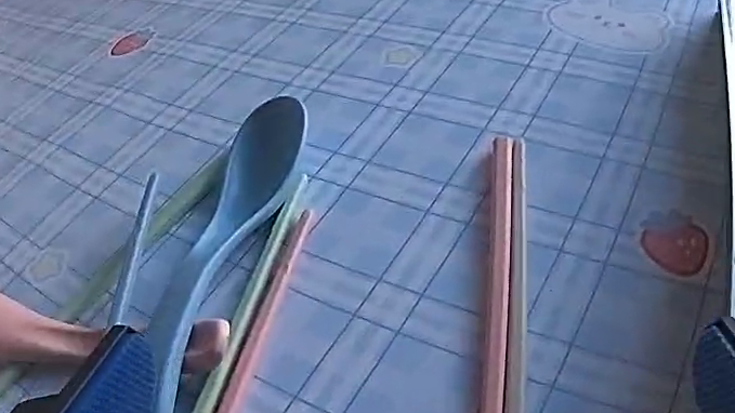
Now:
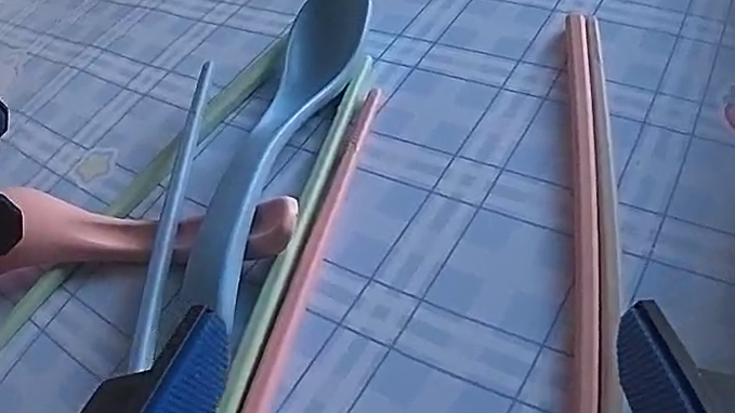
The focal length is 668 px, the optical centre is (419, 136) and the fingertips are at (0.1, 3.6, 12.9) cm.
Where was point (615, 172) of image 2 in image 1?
[527, 301]
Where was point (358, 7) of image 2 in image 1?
[294, 128]
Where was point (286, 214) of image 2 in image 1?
[218, 336]
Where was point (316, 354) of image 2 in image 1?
out of view
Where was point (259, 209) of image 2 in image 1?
[195, 327]
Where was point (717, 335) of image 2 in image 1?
out of view
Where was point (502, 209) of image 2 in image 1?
[418, 334]
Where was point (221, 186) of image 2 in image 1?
[163, 299]
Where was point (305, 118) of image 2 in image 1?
[243, 237]
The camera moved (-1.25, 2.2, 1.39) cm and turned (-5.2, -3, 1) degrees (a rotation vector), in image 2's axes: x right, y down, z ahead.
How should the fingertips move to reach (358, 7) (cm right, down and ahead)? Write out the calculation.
In image 1: (294, 128)
Lens distortion: small
With the camera's turn undone = (294, 128) rotated by (5.2, 3, -1) degrees = (329, 69)
Shift in y = 69 - 7 = 62 px
Pixels from centre = 69 - 136 = -67 px
Depth = (focal length * move down - pixels from centre * move ahead) / shift = (668 * 2.2 - (-67) * 1.39) / 62 = (1469.6 - (-93.13)) / 62 = 1562.73 / 62 = 25.2 cm
Right of the camera = (x - centre x) * depth / focal length = (358 - 419) * 25.2 / 668 = -2.3 cm
Down from the camera = (y - centre y) * depth / focal length = (7 - 136) * 25.2 / 668 = -4.9 cm
From the fingertips = (right, down, depth) - fingertips = (-2.3, -4.9, 25.2) - (0.1, 3.6, 12.9) = (-2.4, -8.5, 12.3) cm
Between the fingers? no
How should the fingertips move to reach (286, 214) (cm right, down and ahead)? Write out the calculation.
In image 1: (218, 336)
Lens distortion: too large to triangulate
Estimated depth ≈ 18.7 cm
Right of the camera = (x - centre x) * depth / focal length = (286 - 419) * 18.7 / 668 = -3.7 cm
Down from the camera = (y - centre y) * depth / focal length = (214 - 136) * 18.7 / 668 = 2.2 cm
From the fingertips = (right, down, depth) - fingertips = (-3.7, 2.2, 18.7) - (0.1, 3.6, 12.9) = (-3.8, -1.4, 5.8) cm
Between the fingers? no
